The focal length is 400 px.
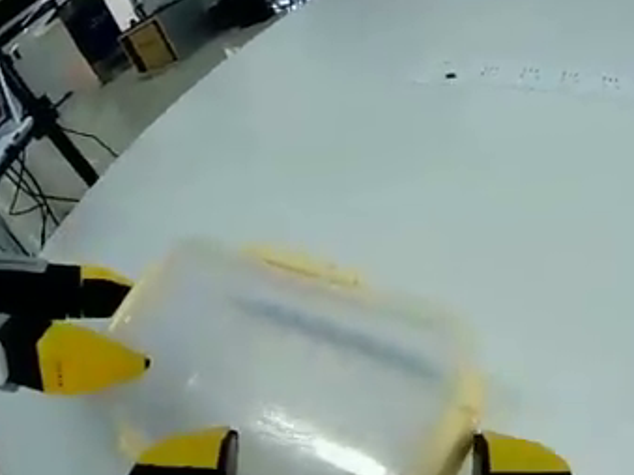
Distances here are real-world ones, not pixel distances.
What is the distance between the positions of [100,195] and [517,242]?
54.7cm

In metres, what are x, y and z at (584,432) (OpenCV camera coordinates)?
(0.121, 0.090, 0.134)

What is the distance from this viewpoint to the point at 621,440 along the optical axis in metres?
0.123

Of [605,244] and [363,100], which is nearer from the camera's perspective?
[605,244]

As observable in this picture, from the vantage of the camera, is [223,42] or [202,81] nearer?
[202,81]

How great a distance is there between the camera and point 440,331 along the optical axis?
7.72 inches

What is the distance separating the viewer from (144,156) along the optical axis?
0.545m

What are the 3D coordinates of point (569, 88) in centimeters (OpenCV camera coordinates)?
(23.2, -14.1, 29.4)

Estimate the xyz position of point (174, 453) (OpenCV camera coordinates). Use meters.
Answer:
(-0.039, 0.057, 0.089)

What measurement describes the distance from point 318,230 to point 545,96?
0.783 feet

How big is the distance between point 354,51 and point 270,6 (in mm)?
4159

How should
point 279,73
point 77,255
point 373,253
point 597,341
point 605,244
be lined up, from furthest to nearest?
point 279,73 → point 77,255 → point 373,253 → point 605,244 → point 597,341

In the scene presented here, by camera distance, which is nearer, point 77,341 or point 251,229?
point 77,341

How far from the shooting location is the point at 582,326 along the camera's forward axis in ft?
0.550

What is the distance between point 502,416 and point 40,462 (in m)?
0.361

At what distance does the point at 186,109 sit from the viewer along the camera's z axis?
2.001 ft

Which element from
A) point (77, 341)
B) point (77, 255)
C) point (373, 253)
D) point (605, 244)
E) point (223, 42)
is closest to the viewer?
point (77, 341)

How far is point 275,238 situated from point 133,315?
0.127m

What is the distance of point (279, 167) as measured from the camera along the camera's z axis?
36.9cm

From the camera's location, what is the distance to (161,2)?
13.411ft

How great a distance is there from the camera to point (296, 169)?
13.97 inches

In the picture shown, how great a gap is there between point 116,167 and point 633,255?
65.5 centimetres

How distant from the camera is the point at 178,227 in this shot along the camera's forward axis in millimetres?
370
